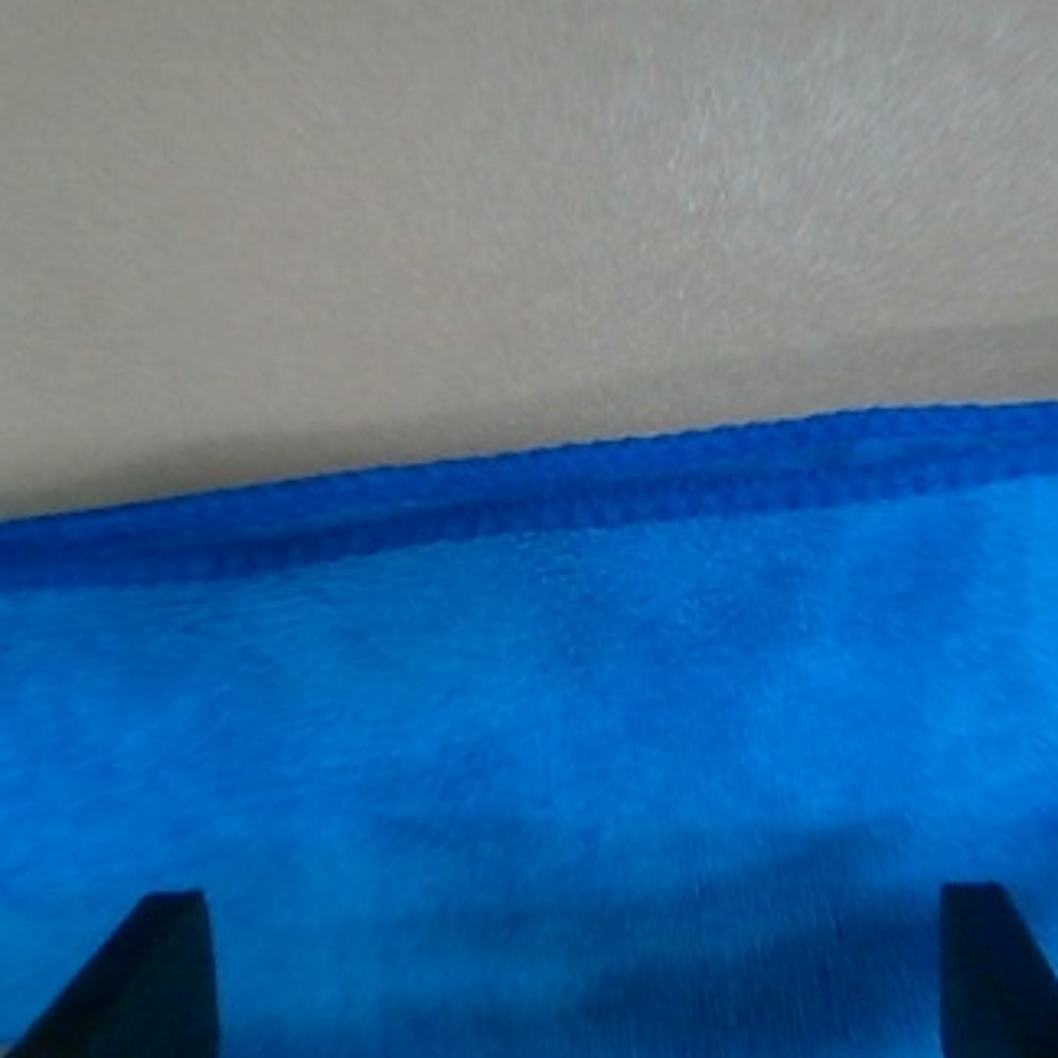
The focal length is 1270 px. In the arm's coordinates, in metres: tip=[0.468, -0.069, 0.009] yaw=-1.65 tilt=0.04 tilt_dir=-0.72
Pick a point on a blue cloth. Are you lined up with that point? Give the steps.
Blue cloth: at (592, 778)
Where the gripper would land: (578, 911)
Gap right in the image ≈ 0.003 m
Gap up in the image ≈ 0.018 m
Image right, in the arm's axes = (cos(yaw), sin(yaw)) = (cos(-1.65), sin(-1.65)) = (-0.079, -0.997)
Image up, in the arm's axes = (-sin(yaw), cos(yaw)) = (0.997, -0.079)
Move = gap right × image right + gap up × image up = 0.003 × (-0.079, -0.997) + 0.018 × (0.997, -0.079) = (0.018, -0.004) m
Goal = tip + move = (0.468, -0.069) + (0.018, -0.004) = (0.486, -0.073) m
Length of the move = √(0.018² + (-0.004)²) = 0.018 m
Lined up (within 0.02 m)? 0.018 < 0.02, so yes
